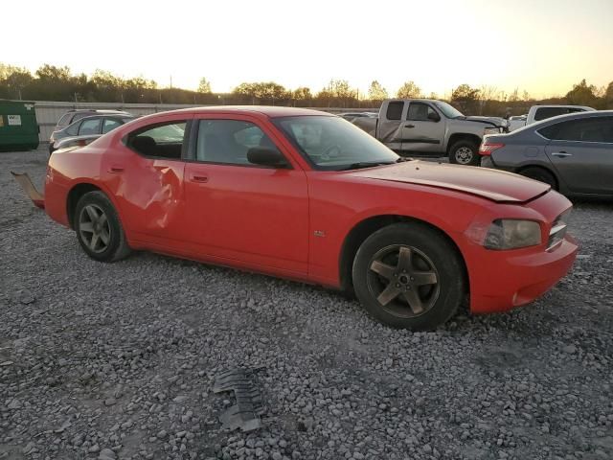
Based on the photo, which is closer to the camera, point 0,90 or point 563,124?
point 563,124

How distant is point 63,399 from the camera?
2.68 meters

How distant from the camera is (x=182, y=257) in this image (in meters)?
4.50

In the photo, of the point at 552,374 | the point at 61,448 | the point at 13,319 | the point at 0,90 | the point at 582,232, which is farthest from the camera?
the point at 0,90

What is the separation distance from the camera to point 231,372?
2.91 metres

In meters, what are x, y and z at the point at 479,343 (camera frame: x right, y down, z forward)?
(1.15, 0.75, 3.24)

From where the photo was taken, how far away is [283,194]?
146 inches

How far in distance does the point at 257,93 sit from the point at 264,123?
4899 centimetres

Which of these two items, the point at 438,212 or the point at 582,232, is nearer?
the point at 438,212

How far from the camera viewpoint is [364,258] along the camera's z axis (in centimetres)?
344

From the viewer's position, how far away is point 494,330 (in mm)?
3418

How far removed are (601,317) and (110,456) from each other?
3.38 meters

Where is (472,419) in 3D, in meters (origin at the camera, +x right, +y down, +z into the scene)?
(0.84, 0.96, 2.48)

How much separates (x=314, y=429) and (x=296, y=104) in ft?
144

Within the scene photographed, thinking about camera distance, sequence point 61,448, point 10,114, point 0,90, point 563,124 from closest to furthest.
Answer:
1. point 61,448
2. point 563,124
3. point 10,114
4. point 0,90

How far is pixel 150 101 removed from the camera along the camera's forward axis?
43.8 m

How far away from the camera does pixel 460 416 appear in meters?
2.50

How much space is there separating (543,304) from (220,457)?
9.21 feet

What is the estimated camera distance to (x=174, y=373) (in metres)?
2.92

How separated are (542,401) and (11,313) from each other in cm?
375

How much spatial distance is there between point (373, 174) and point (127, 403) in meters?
2.23

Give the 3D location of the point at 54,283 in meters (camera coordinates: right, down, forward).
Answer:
(-2.30, 0.49, 4.46)

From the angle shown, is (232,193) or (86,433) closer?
(86,433)
